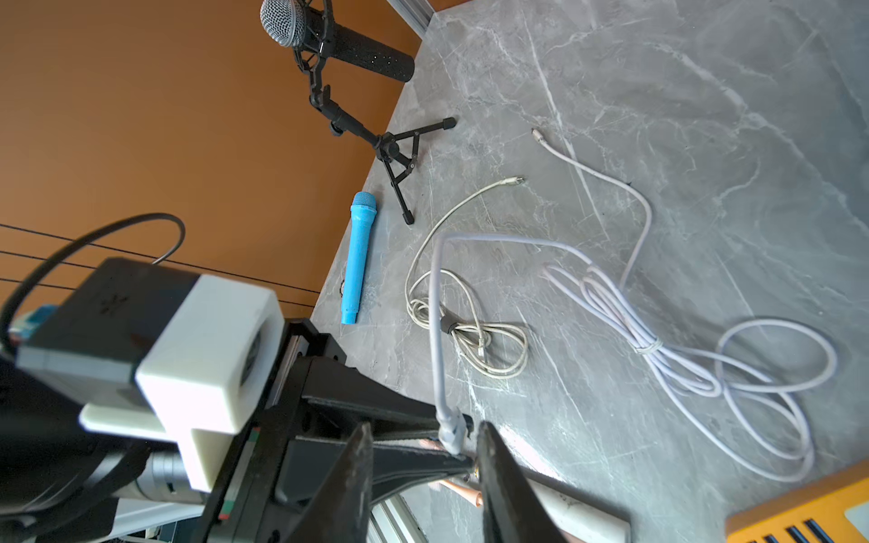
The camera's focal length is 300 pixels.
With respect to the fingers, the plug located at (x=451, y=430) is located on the right.
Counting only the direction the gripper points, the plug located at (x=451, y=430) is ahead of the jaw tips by 3 centimetres.
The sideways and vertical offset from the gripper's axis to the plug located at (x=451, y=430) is 1 centimetre to the right and 4 centimetres down.
